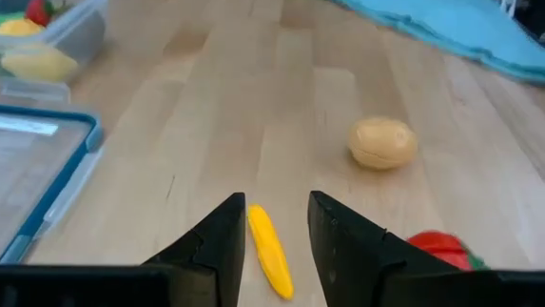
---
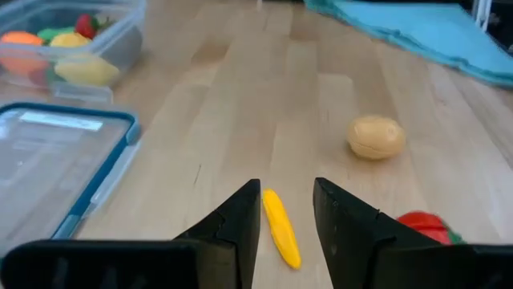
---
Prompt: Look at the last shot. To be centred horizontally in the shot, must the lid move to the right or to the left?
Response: Right.

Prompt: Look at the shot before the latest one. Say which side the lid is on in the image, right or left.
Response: Left.

